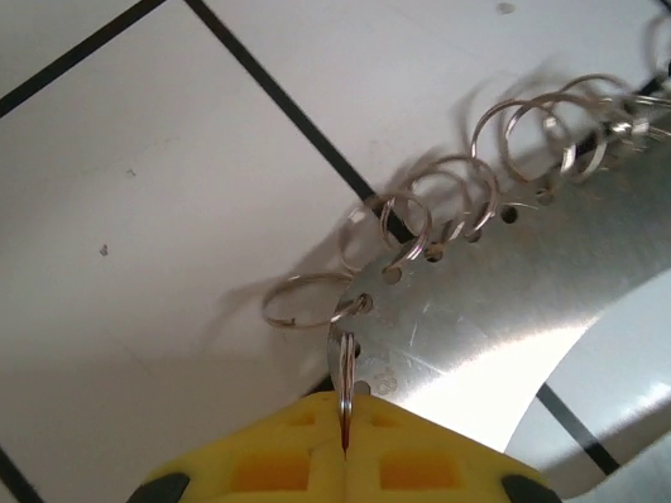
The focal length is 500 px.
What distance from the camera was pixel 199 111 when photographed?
4.74 inches

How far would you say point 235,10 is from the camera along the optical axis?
12.5 cm

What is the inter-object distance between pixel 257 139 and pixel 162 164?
2.3 centimetres

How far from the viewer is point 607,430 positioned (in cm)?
11.8

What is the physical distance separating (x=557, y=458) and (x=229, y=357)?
7.9 cm

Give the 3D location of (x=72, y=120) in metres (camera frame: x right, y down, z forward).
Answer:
(-0.063, -0.031, 0.118)

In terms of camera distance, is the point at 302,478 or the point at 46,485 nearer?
the point at 302,478

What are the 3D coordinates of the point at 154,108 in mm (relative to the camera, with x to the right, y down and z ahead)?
(-44, -35, 120)

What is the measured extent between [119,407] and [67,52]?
86 mm

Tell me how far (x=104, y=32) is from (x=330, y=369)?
0.099 meters

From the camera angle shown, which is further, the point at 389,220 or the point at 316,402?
the point at 389,220

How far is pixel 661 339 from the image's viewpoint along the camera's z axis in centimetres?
12.2

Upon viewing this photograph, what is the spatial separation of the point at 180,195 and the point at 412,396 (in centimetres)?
7.1

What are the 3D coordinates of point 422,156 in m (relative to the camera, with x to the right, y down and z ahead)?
(0.022, -0.024, 0.123)

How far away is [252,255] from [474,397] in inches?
2.40

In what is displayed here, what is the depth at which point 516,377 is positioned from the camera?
0.386 feet

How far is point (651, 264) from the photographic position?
0.124 m

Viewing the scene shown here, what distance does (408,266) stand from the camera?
0.118 m

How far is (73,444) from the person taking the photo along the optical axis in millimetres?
109

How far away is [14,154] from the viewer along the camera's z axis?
116 mm
